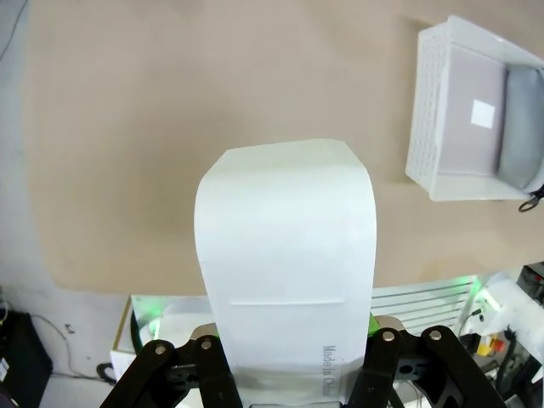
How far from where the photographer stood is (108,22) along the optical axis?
25.1 cm

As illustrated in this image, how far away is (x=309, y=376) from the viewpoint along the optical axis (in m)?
0.093

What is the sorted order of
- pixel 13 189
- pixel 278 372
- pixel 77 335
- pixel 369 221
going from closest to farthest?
1. pixel 369 221
2. pixel 278 372
3. pixel 13 189
4. pixel 77 335

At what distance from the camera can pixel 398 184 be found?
394mm

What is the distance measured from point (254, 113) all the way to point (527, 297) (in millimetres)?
833

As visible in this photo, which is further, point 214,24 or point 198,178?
point 198,178

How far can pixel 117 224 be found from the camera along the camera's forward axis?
1.134 feet

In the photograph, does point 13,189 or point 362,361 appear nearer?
point 362,361

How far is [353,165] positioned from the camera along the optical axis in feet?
0.252

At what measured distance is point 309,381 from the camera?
0.310 feet

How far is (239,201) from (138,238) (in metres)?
0.330

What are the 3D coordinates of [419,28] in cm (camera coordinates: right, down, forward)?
(18.1, -24.5, 31.1)

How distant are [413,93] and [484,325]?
72.5 cm

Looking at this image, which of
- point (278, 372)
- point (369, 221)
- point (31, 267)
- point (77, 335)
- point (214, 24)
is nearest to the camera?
point (369, 221)

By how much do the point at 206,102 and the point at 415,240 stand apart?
0.354 meters

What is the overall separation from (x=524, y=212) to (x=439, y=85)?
0.394 m

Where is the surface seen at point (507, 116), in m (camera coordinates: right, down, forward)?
(0.355, -0.161, 0.363)

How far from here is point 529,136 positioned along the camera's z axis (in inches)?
12.93

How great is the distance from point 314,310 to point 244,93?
0.289 meters

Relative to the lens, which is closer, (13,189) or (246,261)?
(246,261)

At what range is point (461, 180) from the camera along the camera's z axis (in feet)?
1.252

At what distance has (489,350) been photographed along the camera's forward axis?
758 millimetres

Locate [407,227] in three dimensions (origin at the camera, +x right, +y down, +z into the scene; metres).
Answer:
(0.191, 0.011, 0.426)
